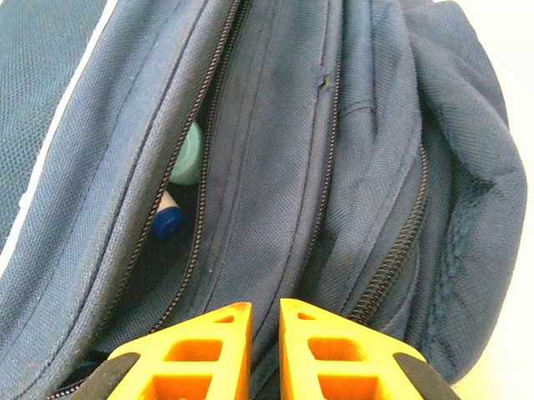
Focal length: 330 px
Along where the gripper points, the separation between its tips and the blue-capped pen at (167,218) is 0.031 m.
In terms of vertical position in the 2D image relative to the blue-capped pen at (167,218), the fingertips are further down.
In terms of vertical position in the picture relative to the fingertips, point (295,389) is further down.
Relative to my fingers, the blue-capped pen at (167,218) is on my left.
